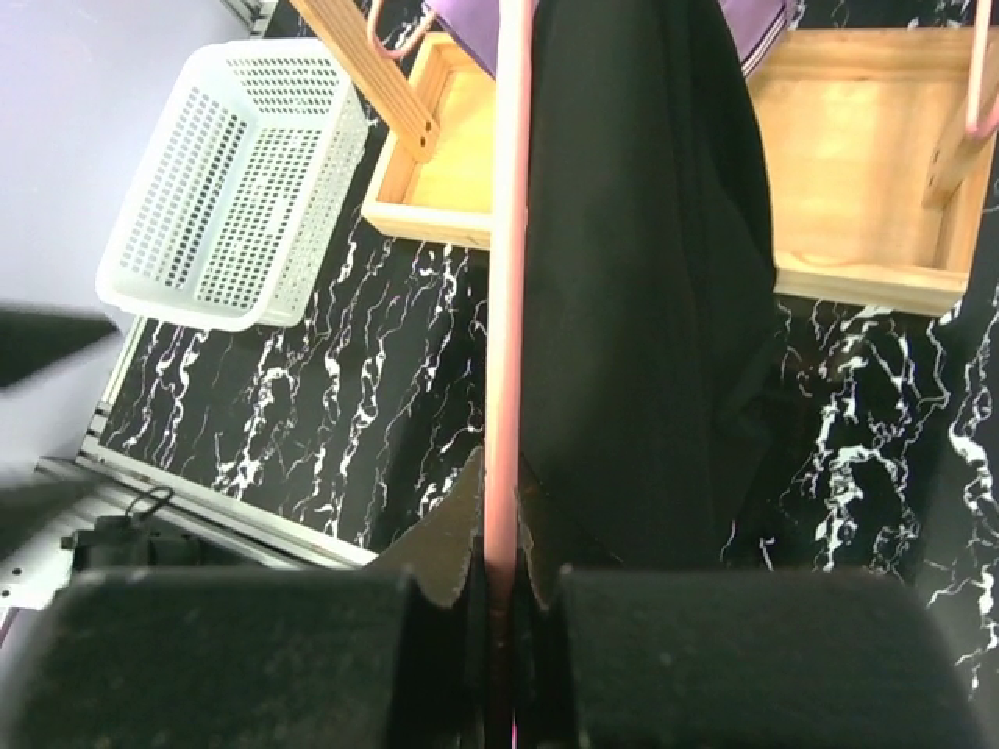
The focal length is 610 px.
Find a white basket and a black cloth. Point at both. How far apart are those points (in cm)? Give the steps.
White basket: at (234, 202), depth ≈ 81.4 cm
Black cloth: at (650, 280), depth ≈ 18.7 cm
Gap in the image plane ≈ 45.7 cm
Depth gap = 81.4 − 18.7 = 62.7 cm
Total distance = √(gap in the image plane² + depth gap²) = √(45.7² + 62.7²) = 77.6 cm
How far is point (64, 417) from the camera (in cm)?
83.5
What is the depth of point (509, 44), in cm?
9.4
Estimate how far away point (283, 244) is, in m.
0.63
